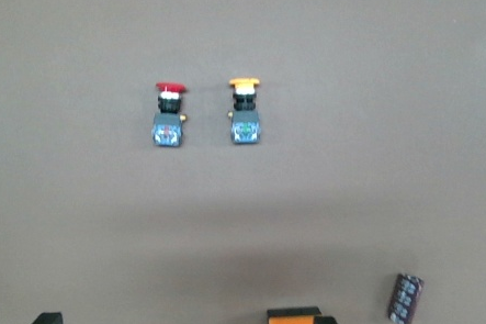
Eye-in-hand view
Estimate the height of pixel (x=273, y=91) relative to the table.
~0.0 cm

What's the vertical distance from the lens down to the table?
~56.0 cm

